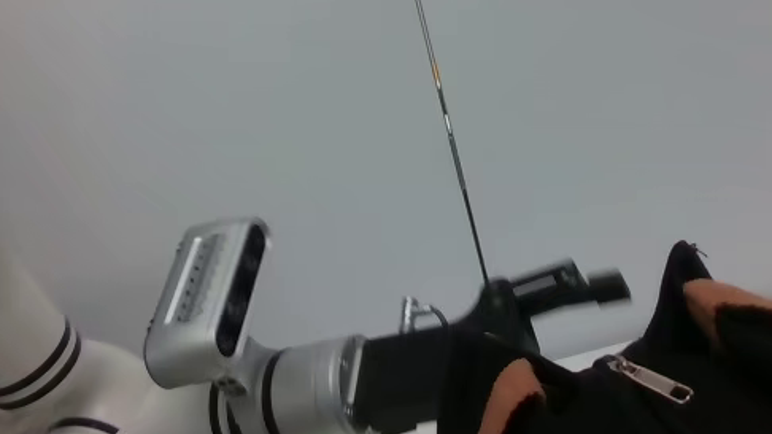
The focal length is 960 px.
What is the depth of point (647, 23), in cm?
84.4
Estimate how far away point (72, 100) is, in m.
0.82
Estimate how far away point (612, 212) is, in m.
0.85
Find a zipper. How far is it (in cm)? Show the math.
Pixel: (642, 375)
Endpoints: (608, 357), (690, 399)
Size in pixels = sqrt((690 - 608)**2 + (399 - 357)**2) = 92 px
Real size ~ 3.3 cm
Distance from the camera = focal length * real size / size in pixels = 960 * 3.3 / 92 = 34.4 cm
